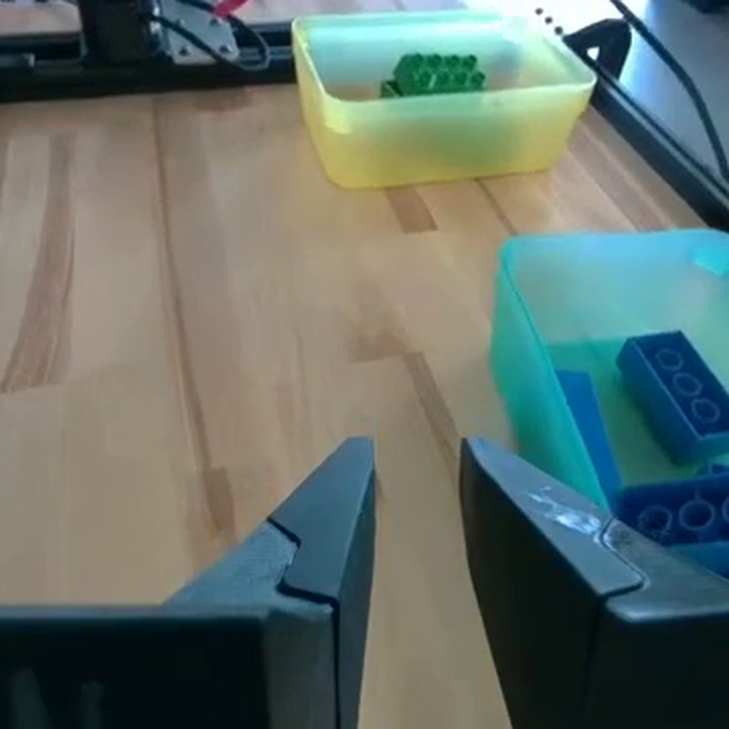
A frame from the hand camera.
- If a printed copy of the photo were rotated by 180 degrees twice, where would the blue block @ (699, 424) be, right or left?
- right
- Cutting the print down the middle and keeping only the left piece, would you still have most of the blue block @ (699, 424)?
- no
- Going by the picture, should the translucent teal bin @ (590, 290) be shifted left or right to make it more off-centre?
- right
